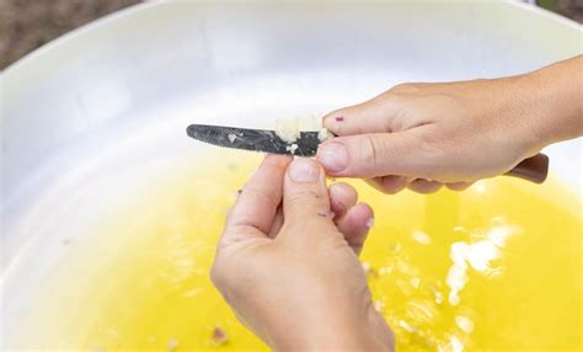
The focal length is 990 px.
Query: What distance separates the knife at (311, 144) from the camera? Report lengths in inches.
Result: approx. 22.7in
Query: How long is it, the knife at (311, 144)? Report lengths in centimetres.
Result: approx. 21.0cm
